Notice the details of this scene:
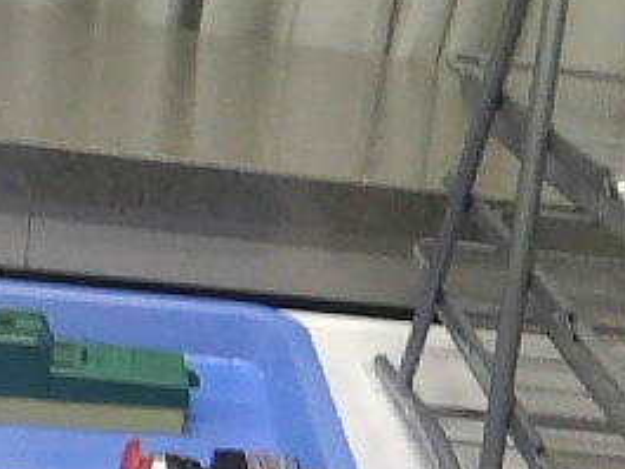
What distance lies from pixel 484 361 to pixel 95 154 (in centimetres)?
29.8

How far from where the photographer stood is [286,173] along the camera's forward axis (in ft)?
2.406

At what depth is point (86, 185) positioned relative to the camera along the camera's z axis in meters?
0.721

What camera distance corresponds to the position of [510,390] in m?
0.480

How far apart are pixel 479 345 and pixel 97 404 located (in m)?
0.186

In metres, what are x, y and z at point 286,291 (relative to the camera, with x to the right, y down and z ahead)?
(-0.017, 0.038, 0.767)

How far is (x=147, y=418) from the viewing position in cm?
56.3

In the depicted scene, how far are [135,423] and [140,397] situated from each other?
0.046 feet

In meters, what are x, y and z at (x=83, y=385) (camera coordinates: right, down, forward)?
(-0.110, 0.073, 0.552)

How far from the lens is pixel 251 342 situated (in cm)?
66.6

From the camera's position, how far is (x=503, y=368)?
0.478 m

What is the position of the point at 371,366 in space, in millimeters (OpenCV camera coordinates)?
(36, 80, 698)

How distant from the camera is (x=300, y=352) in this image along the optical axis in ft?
2.059

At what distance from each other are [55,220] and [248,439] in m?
0.228

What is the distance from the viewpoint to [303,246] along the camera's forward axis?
0.753 metres

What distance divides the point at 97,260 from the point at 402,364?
0.224m

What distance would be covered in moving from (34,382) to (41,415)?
0.018m

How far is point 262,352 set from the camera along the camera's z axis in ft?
2.170
